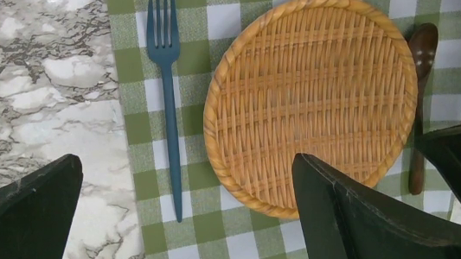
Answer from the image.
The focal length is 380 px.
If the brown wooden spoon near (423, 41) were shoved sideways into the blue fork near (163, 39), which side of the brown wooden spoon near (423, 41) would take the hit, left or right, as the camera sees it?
Left
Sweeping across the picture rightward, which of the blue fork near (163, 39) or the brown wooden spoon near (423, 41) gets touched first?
The blue fork
